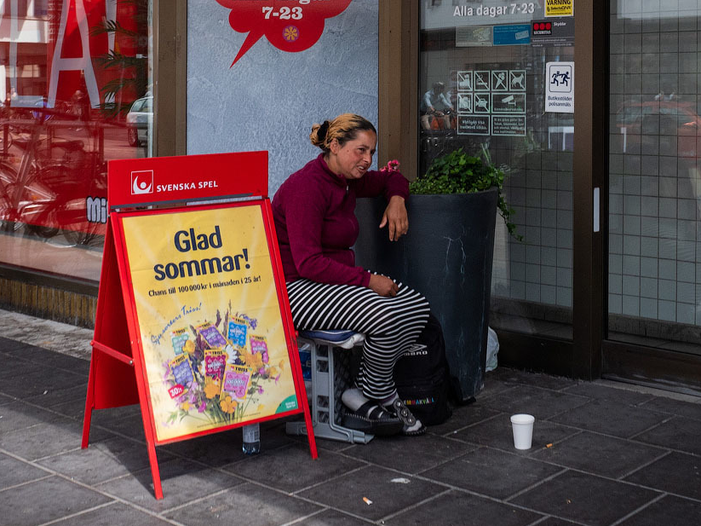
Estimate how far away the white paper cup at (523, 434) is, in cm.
435.2
